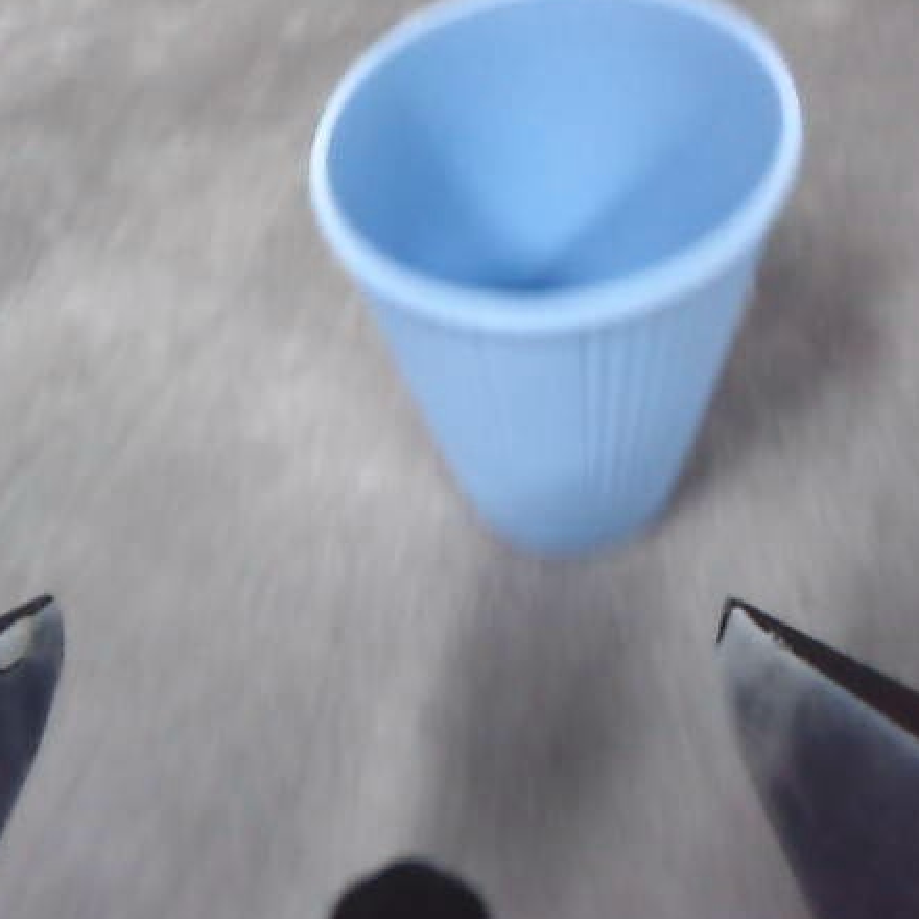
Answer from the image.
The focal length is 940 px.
Please report the left/right offset of the cup at column 552, row 172 from the gripper. (Unit: centimetres) Answer: right by 3.5
the depth at the cup at column 552, row 172, in centimetres? Digits only. Answer: 20.9
Homework: in the wrist camera image, how far above or below the gripper axis is the cup at column 552, row 172, in centimetres? Answer: up by 5.2
